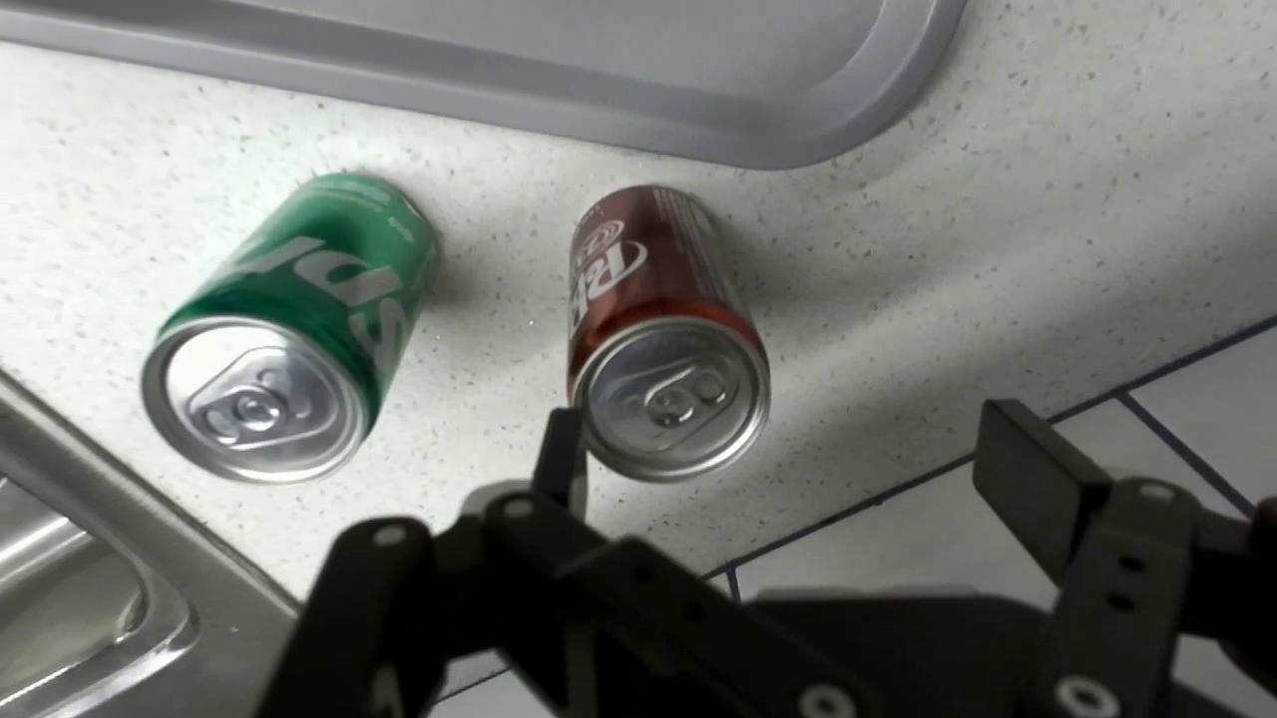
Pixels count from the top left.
Relative to the camera, the green Sprite can at (299, 309) sits at a depth of 180 mm.
To fit around the green Sprite can at (299, 309), the fingers should spread 57 mm.
Measured along its longest side, the green Sprite can at (299, 309) is about 109 mm.
